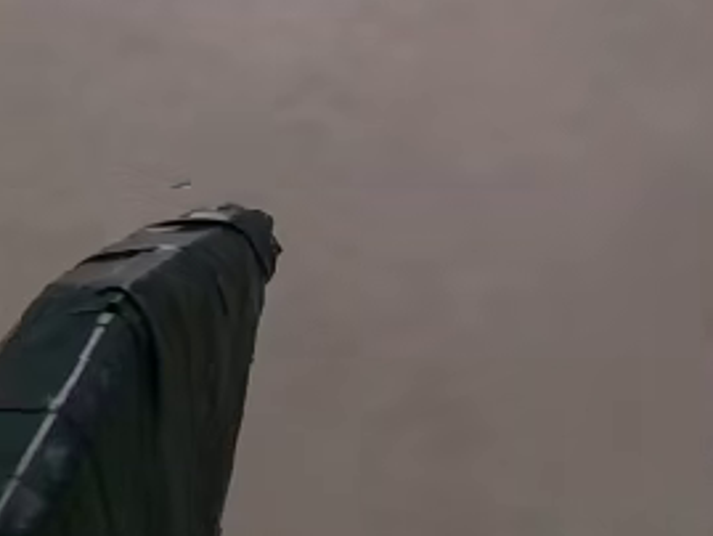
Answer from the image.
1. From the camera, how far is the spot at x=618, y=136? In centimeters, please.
16.0 centimeters
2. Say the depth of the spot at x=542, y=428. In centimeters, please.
13.2 centimeters
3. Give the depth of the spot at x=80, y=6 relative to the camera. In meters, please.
0.179 meters
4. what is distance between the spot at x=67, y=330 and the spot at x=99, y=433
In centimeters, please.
0.9 centimeters
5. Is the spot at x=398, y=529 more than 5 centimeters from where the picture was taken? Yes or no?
yes
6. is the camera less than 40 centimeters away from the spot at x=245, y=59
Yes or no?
yes
